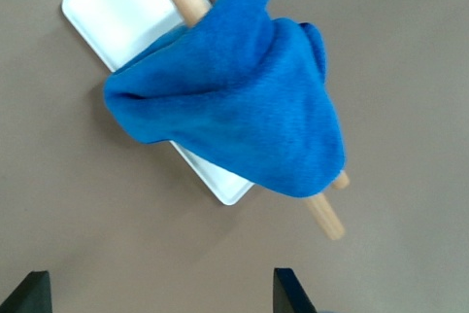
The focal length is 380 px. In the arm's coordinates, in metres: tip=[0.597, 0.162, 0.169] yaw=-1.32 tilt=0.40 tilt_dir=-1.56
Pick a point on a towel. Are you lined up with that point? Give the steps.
Towel: pixel (228, 86)
Where the gripper would land: (99, 174)
Error right in the image ≈ 0.053 m
Error up in the image ≈ 0.079 m
Image right, in the arm's axes = (cos(yaw), sin(yaw)) = (cos(-1.32), sin(-1.32)) = (0.248, -0.969)
Image up, in the arm's axes = (-sin(yaw), cos(yaw)) = (0.969, 0.248)
Move = error right * image right + error up * image up = 0.053 * (0.248, -0.969) + 0.079 * (0.969, 0.248) = (0.090, -0.032) m
New position = tip + move = (0.597, 0.162) + (0.090, -0.032) = (0.687, 0.130) m
Length of the move = sqrt(0.090^2 + (-0.032)^2) = 0.096 m
Lined up (within 0.02 m)? 0.096 >= 0.02, so no
